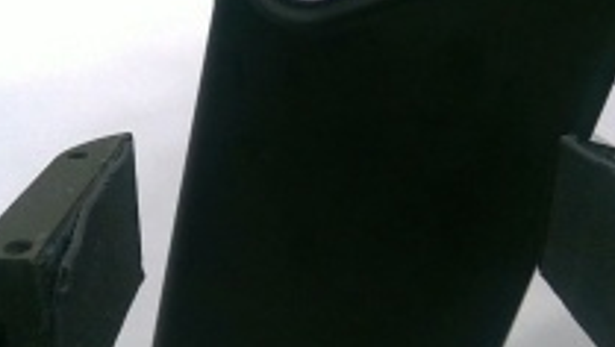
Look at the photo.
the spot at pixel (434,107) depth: 121 mm.
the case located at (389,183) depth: 127 mm.
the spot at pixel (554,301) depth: 253 mm.
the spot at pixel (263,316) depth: 142 mm.
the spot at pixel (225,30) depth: 123 mm.
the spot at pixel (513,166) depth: 122 mm.
